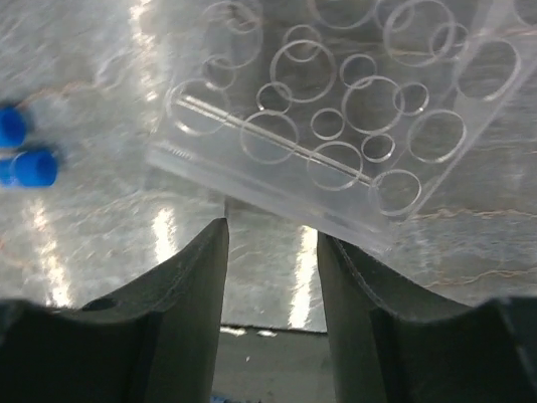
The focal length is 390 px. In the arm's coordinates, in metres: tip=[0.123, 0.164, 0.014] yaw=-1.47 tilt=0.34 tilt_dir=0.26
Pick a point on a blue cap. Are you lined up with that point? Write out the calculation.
Blue cap: at (30, 169)
Going straight down, the gripper lands at: (273, 216)
Gap right in the image ≈ -0.084 m
Gap up in the image ≈ 0.027 m
Image right, in the arm's axes = (cos(yaw), sin(yaw)) = (cos(-1.47), sin(-1.47)) = (0.101, -0.995)
Image up, in the arm's axes = (-sin(yaw), cos(yaw)) = (0.995, 0.101)
Move = gap right × image right + gap up × image up = -0.084 × (0.101, -0.995) + 0.027 × (0.995, 0.101) = (0.018, 0.086) m
Target = tip + move = (0.123, 0.164) + (0.018, 0.086) = (0.141, 0.250) m
Distance to move = √(0.018² + 0.086²) = 0.088 m
Lined up (within 0.02 m)? 0.088 ≥ 0.02, so no
